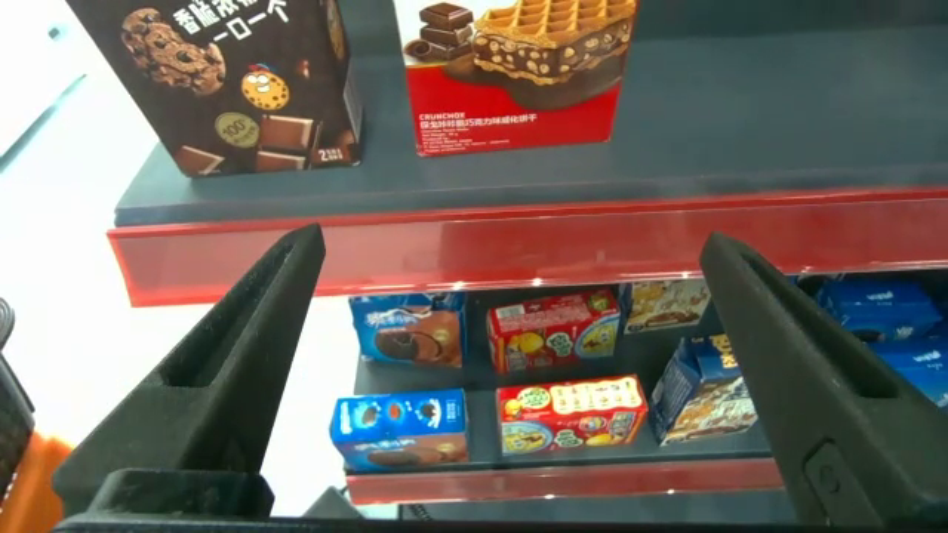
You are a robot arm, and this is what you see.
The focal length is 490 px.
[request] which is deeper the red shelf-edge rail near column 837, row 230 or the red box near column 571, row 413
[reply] The red box.
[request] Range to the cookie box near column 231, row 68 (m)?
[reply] Roughly 0.199 m.
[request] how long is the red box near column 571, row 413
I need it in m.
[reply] Roughly 0.145 m.
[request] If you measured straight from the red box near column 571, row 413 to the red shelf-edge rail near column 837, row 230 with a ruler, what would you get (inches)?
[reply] Roughly 11.8 in.
